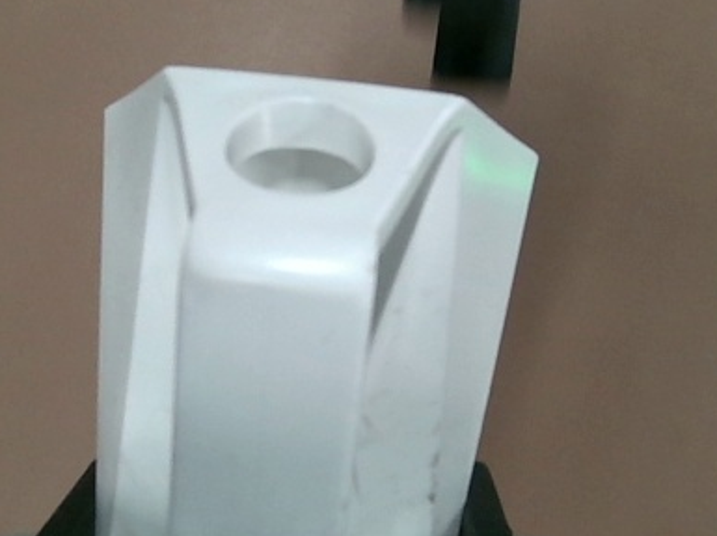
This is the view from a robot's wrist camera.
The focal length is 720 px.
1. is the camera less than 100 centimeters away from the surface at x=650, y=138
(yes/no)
Yes.
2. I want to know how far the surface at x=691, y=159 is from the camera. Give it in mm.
608 millimeters.
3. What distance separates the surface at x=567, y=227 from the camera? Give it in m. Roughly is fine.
0.58 meters.
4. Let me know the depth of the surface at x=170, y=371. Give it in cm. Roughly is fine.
10 centimeters.
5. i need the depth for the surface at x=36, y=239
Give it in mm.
512 millimeters.
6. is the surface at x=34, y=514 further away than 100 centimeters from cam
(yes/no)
No.
